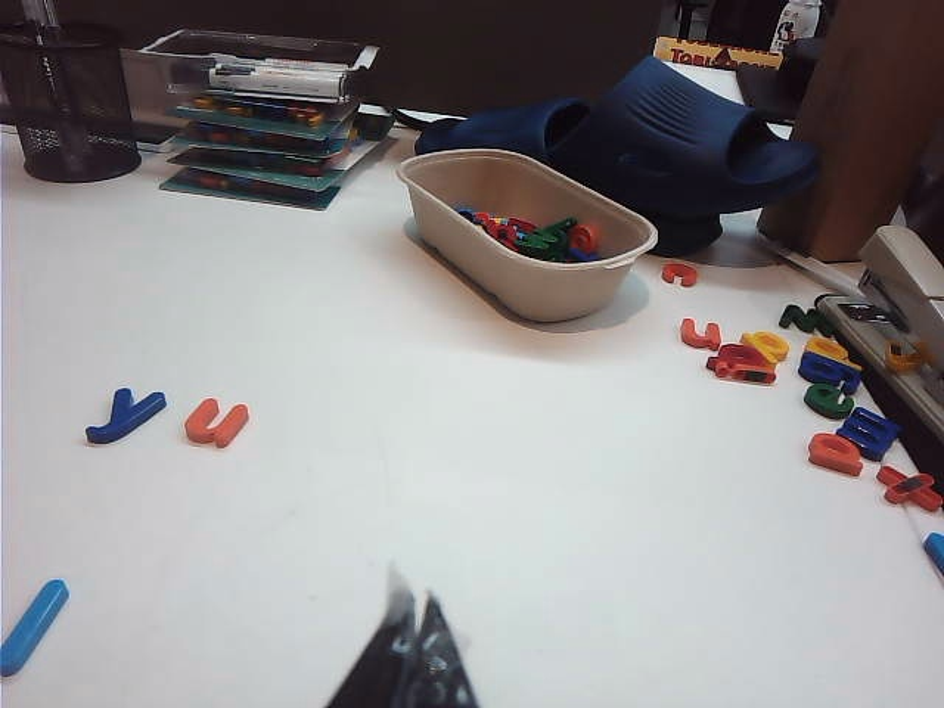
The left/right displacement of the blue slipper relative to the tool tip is 13.7 cm right.
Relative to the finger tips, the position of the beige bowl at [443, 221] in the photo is higher.
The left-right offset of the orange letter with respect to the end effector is 10.9 cm left.
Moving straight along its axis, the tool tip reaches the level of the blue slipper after 41.4 cm.
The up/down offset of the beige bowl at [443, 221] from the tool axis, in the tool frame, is 7.1 cm down.
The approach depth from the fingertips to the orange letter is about 17.3 cm.
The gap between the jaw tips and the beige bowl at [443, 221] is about 35.3 cm.
